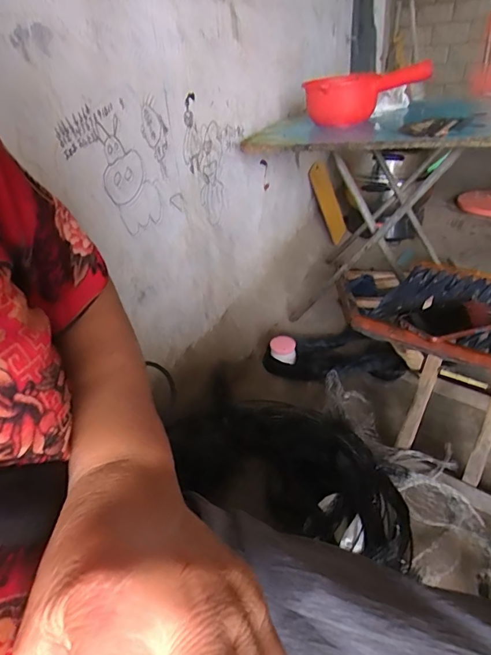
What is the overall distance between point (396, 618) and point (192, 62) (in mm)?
848

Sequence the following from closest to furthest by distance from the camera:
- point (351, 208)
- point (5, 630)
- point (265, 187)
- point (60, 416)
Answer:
point (5, 630)
point (60, 416)
point (265, 187)
point (351, 208)

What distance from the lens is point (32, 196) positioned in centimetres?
26.0

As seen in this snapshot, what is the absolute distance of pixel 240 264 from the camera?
3.535 ft

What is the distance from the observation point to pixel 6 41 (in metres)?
0.473

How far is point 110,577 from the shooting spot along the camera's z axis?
136 millimetres

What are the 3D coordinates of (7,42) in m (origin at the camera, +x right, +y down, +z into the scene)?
(-0.257, -0.307, 0.474)

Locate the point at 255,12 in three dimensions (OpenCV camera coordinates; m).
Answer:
(0.021, -0.689, 0.961)

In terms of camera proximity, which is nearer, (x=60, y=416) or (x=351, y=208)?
(x=60, y=416)

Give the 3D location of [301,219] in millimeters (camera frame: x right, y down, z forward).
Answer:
(198, -381, 1544)

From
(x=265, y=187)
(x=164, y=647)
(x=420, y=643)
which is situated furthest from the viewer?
(x=265, y=187)

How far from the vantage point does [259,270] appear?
122.8 cm

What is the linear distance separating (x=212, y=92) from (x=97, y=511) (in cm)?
87.6

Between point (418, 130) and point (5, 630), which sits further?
point (418, 130)

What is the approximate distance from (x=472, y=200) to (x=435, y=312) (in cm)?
138.5

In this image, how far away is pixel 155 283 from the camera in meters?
0.766

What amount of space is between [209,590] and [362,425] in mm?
695

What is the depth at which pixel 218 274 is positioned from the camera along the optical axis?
38.88 inches

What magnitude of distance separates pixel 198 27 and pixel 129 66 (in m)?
0.230

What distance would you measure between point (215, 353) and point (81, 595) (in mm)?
868

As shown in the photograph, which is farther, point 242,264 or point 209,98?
point 242,264

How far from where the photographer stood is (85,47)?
567mm

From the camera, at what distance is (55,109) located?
0.538m
